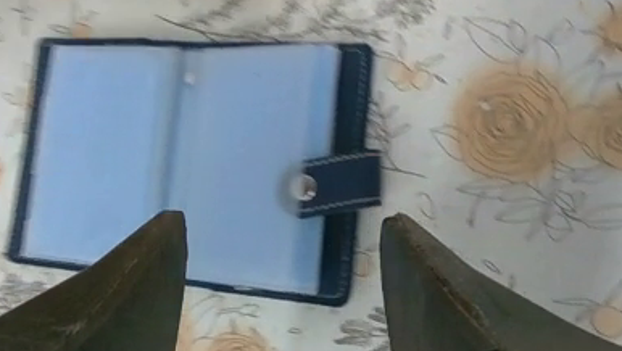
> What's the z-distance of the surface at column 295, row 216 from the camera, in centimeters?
26.0
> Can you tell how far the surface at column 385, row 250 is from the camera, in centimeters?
13.7
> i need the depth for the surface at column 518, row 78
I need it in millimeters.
268
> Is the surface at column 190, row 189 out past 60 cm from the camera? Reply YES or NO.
NO.
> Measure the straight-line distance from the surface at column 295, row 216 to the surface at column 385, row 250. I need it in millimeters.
124
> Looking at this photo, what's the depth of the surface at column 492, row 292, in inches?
3.9
